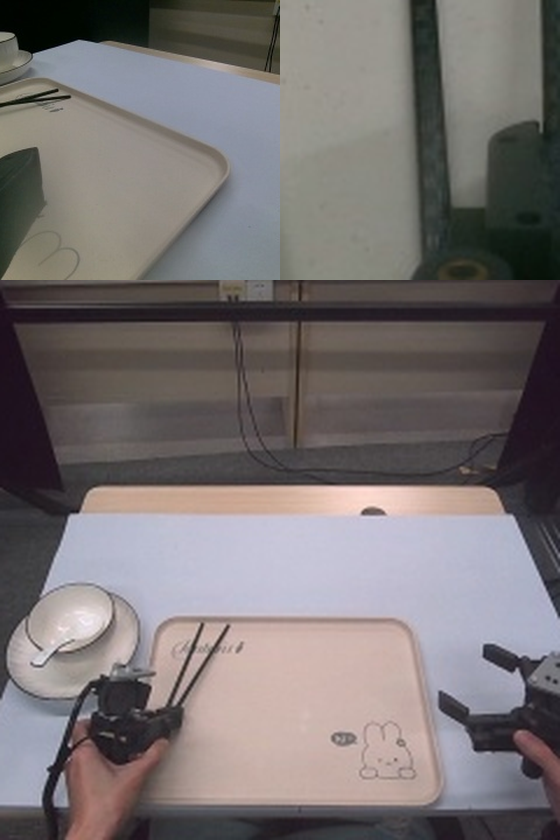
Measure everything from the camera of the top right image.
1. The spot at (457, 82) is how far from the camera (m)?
0.119 m
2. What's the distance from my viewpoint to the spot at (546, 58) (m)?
0.113 m
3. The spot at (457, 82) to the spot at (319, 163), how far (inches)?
1.2 in
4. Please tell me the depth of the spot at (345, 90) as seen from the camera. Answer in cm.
11.6 cm
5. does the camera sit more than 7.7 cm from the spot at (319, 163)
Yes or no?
Yes
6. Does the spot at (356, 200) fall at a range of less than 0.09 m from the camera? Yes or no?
No
